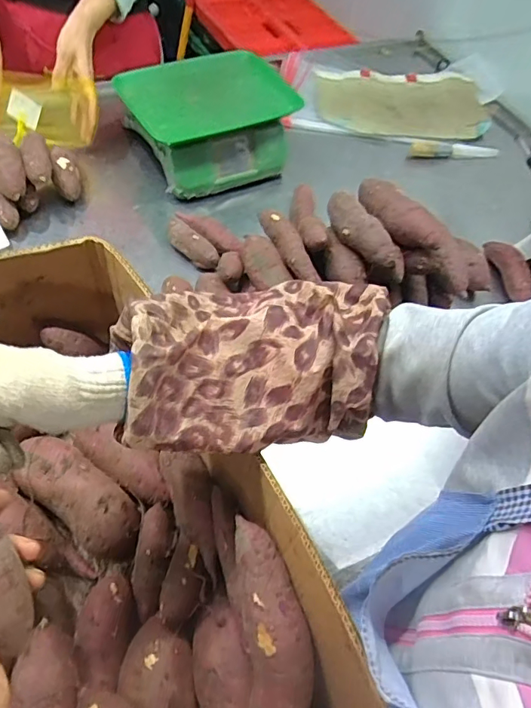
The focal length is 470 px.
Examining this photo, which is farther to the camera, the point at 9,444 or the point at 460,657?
the point at 9,444

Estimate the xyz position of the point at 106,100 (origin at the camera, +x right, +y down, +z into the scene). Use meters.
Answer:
(-0.330, -0.514, 1.015)

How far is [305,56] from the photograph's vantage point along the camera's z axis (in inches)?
45.33

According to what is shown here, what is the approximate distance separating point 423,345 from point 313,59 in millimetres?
1047

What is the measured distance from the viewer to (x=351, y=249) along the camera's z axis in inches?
27.52

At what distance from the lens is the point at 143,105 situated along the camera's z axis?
87.4 centimetres

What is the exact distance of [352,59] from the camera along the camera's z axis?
1.198m

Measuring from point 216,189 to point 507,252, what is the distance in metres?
0.516

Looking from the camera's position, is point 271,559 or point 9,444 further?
point 271,559

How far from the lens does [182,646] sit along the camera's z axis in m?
0.396

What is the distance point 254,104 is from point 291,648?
0.867 meters

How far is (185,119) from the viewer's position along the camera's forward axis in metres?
0.881

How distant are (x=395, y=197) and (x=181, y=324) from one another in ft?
1.551

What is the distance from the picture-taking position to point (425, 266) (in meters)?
0.702

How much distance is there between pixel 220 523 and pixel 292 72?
3.629 ft

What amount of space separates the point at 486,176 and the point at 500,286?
375 millimetres

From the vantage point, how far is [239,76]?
953 millimetres

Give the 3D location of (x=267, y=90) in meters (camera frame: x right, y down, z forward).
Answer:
(0.000, -0.476, 0.923)

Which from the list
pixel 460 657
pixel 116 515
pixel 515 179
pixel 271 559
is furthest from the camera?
pixel 515 179

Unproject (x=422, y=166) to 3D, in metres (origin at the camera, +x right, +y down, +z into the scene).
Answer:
(0.325, -0.384, 1.050)

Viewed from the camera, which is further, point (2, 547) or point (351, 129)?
point (351, 129)

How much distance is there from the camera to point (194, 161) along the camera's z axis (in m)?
0.865

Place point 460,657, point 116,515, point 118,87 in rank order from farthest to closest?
1. point 118,87
2. point 116,515
3. point 460,657
